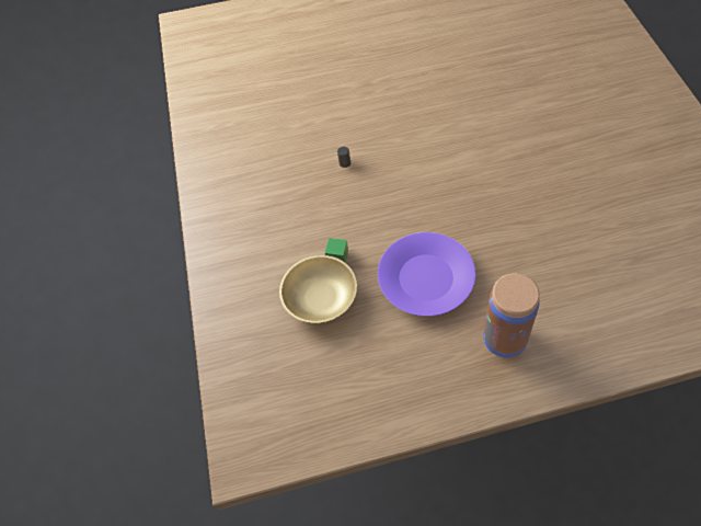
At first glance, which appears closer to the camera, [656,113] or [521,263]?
[521,263]

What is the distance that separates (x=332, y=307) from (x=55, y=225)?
4.357 ft

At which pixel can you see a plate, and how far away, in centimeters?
[426, 273], 102.0 centimeters

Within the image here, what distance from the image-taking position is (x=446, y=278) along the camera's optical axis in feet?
3.319

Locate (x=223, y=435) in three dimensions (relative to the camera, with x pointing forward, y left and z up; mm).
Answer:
(916, 175, -239)

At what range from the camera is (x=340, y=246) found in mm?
1033

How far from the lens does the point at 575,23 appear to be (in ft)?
4.297

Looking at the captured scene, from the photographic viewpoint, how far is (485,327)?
912 millimetres

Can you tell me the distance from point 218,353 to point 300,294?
0.151 metres

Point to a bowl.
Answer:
(318, 288)

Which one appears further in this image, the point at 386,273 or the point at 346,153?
the point at 346,153

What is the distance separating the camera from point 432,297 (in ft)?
3.269

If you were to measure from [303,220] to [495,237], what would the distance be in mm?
320

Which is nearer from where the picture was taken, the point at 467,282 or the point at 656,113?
the point at 467,282

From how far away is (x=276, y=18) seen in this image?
1.397m

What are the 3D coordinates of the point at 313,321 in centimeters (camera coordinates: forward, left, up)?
(96.5, 5.4, -8.6)

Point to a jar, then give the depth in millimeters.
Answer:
[510,315], 827 millimeters

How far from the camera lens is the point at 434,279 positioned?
1013 millimetres

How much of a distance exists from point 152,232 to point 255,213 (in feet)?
3.069

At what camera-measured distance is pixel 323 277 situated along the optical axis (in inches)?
40.67

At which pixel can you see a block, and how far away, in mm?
[336,249], 1030 mm
